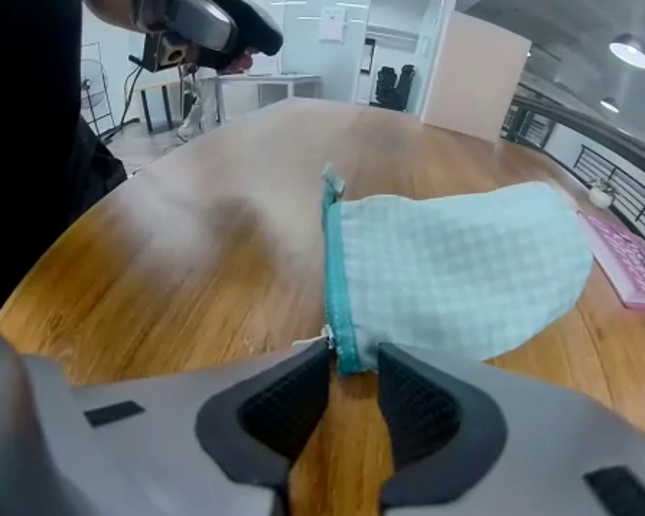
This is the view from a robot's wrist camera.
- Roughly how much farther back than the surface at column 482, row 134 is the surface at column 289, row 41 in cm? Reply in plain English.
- Behind the surface at column 482, row 134, at a greater camera distance, sits the surface at column 289, row 41, by 182 cm.
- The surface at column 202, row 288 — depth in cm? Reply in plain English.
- Relative to the camera, the surface at column 202, row 288 sits at a depth of 14 cm.
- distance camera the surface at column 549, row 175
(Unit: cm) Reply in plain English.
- Seen from the camera, the surface at column 549, row 175 lies at a depth of 36 cm.
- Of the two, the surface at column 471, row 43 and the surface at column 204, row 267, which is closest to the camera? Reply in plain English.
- Out of the surface at column 471, row 43 and the surface at column 204, row 267, closest to the camera is the surface at column 204, row 267.
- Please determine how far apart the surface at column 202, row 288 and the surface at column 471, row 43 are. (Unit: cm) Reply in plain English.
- The segment joining the surface at column 202, row 288 and the surface at column 471, row 43 has a length of 74 cm.
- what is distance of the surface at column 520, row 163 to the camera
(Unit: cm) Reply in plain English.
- The camera is separated from the surface at column 520, row 163 by 38 cm.
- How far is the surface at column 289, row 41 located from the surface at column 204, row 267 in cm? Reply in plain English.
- The estimated distance from the surface at column 204, row 267 to the surface at column 289, row 41 is 379 cm.
